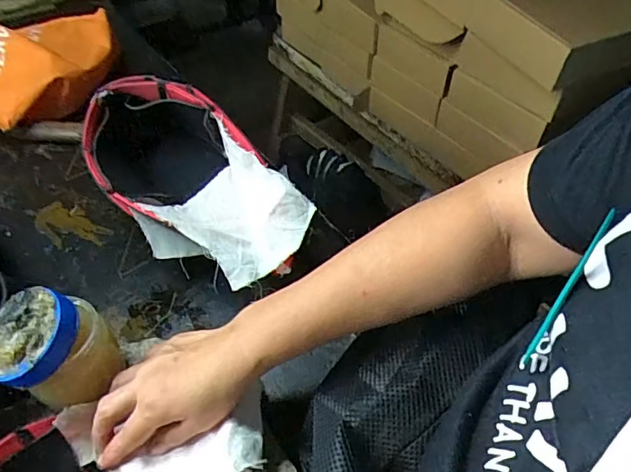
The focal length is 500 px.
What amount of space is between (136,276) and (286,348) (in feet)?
0.87

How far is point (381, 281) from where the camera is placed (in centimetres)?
35.5

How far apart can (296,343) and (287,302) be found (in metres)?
0.03

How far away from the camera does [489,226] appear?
0.33 metres

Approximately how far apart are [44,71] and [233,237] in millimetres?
431

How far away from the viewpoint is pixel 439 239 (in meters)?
0.34

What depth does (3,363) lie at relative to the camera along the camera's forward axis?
36.6 cm

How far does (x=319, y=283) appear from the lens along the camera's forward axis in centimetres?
37.0

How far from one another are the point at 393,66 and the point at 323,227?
598mm

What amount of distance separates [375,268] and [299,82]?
3.828 ft

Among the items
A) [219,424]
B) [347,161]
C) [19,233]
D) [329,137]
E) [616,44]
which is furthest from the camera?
[329,137]

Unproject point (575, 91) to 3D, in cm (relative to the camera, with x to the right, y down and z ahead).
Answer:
(38.4, -21.5, 74.1)

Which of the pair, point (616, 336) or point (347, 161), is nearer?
point (616, 336)

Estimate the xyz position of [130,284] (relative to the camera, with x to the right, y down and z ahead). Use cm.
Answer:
(-20.4, 5.4, 55.3)

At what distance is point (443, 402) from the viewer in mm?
356

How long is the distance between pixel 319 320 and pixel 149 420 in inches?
5.86

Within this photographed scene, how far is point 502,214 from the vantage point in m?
0.32

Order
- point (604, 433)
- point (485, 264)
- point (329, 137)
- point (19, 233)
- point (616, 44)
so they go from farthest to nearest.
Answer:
point (329, 137)
point (616, 44)
point (19, 233)
point (485, 264)
point (604, 433)

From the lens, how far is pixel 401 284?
1.161 feet

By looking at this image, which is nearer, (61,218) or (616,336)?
(616,336)

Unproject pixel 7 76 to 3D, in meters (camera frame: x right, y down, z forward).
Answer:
(-0.445, -0.232, 0.724)

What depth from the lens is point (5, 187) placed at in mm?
668
